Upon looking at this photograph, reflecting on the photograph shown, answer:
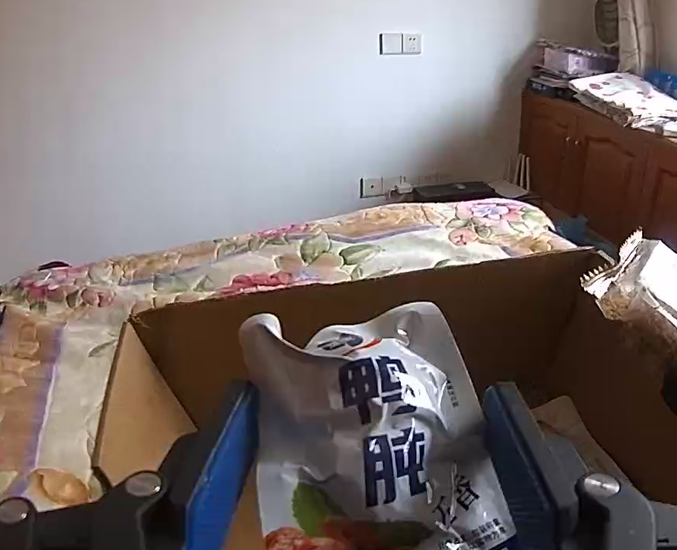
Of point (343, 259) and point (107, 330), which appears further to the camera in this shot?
point (343, 259)

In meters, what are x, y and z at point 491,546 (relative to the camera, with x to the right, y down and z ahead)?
(0.034, 0.062, 0.092)

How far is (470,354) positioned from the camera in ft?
1.012

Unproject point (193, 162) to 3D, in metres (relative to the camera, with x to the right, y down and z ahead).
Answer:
(-0.562, -0.431, 1.743)

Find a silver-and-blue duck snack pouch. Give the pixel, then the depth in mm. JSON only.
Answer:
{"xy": [380, 483], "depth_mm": 100}

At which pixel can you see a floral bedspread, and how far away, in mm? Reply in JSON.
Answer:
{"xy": [302, 251], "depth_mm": 1103}

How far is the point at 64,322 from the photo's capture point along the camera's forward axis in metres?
0.849

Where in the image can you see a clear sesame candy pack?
(666,305)

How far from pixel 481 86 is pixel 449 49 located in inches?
8.77

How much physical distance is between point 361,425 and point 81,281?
1.075 m

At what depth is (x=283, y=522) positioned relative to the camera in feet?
0.314

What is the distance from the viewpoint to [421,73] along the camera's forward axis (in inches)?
69.81

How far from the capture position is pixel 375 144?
1.888 meters

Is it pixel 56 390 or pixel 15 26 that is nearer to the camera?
pixel 56 390

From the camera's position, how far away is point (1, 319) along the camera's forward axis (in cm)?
81.5

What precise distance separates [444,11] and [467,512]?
1949 millimetres

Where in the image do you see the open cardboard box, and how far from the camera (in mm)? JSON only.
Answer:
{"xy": [163, 374], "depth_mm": 268}

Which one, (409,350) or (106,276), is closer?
(409,350)

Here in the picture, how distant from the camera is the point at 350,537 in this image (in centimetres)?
9.4

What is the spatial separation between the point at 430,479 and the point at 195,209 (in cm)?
186.1

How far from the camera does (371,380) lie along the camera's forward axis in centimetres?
10.9
